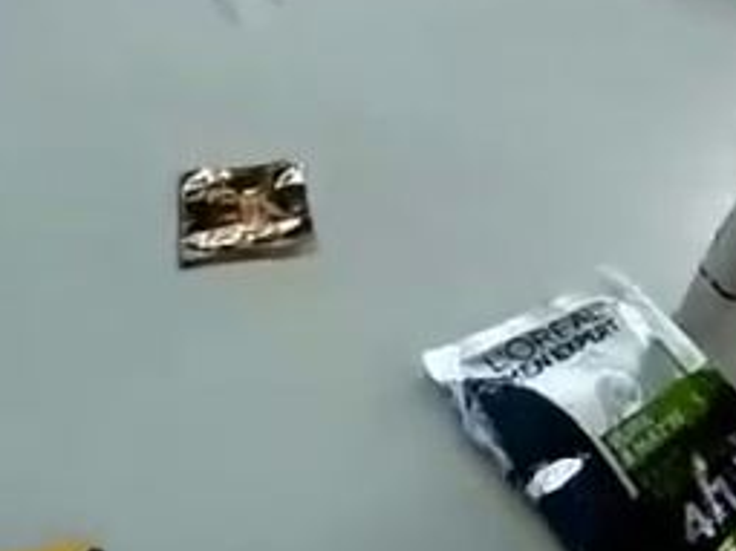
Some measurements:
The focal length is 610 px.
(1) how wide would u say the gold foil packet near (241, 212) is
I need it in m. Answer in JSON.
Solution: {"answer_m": 0.062}
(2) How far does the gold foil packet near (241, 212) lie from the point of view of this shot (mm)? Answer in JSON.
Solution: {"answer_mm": 283}
